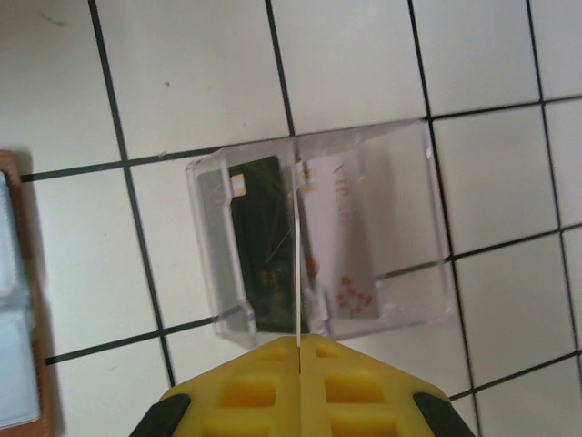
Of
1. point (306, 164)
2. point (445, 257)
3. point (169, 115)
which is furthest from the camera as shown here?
point (445, 257)

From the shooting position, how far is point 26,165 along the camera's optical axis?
0.627ft

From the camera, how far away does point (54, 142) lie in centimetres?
19.4

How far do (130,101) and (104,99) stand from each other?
0.014 metres

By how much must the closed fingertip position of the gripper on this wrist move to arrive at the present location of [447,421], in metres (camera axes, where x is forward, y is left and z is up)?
(-0.039, -0.022, 0.004)

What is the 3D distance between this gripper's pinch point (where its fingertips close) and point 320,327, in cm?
9.4

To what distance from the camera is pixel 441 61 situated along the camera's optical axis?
0.251 metres

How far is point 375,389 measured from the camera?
0.068 meters

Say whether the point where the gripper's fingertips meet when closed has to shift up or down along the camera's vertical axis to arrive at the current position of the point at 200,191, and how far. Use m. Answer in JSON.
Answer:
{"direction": "up", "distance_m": 0.052}

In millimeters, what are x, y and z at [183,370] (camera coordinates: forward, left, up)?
(212, 64, -88)

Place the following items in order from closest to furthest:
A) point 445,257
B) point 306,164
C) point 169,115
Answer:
point 306,164 < point 169,115 < point 445,257

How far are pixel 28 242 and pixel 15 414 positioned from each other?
3.48 inches

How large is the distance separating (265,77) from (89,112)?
10.3 centimetres

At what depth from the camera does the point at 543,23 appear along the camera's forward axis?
272 millimetres

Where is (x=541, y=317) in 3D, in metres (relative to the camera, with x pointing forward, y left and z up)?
(0.275, -0.194, -0.073)

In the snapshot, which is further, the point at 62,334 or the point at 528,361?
the point at 528,361

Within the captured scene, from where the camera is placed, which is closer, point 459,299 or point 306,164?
point 306,164

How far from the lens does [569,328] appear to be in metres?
0.282

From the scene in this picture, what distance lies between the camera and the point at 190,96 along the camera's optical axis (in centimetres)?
21.1

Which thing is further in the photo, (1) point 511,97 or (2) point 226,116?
(1) point 511,97

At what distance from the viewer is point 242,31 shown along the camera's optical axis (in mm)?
218

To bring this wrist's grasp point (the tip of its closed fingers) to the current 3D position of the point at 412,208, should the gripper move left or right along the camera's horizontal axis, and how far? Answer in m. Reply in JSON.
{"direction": "right", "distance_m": 0.082}

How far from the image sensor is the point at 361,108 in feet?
0.778

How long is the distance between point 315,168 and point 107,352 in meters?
0.155

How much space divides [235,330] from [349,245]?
3.13 inches

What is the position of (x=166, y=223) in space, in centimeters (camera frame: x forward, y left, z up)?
(20.9, 7.2, -0.1)

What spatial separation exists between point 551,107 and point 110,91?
31.3 cm
